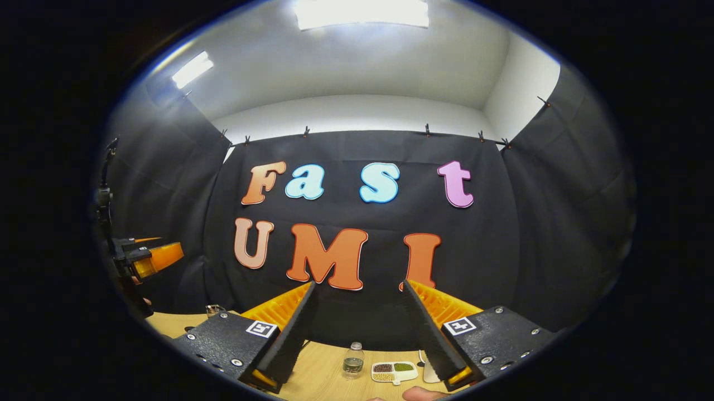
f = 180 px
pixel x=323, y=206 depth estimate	89 cm.
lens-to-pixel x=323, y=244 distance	82 cm.
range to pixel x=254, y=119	195 cm.
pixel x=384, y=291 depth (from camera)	73 cm.
